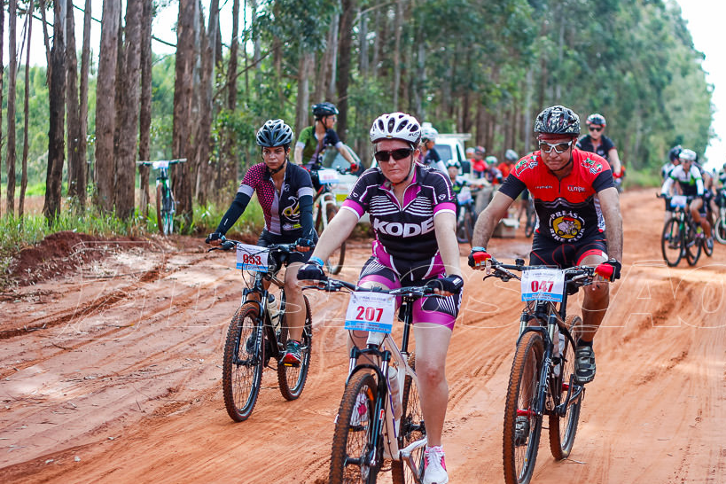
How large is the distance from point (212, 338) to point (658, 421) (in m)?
4.53

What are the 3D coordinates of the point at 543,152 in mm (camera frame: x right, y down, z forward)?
(1181, -587, 5649)

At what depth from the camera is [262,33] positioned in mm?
22167

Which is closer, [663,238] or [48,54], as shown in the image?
[663,238]

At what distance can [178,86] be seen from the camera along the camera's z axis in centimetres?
1778

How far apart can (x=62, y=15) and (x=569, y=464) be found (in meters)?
17.4

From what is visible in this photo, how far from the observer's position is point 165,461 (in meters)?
5.44

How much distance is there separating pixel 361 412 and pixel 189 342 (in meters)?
4.93

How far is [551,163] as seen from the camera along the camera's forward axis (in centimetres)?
567

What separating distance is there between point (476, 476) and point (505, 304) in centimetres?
654

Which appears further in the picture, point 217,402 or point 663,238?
point 663,238

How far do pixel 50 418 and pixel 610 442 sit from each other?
3933mm

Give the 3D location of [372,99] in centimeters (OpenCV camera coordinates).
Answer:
(33, -468, 2871)

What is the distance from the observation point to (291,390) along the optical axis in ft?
23.2

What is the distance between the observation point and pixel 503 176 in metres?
23.0

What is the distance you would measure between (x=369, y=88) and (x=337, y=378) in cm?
2244

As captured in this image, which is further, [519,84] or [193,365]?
[519,84]

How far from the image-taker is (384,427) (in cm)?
432

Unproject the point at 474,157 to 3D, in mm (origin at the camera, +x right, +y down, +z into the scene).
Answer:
(2916, -2209, 22649)

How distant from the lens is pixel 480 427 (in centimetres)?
636

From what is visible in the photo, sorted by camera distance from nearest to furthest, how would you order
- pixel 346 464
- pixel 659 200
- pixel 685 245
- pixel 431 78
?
pixel 346 464 < pixel 685 245 < pixel 431 78 < pixel 659 200

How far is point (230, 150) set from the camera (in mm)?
24890

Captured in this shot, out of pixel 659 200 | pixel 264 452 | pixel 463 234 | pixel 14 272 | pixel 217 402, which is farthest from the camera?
pixel 659 200
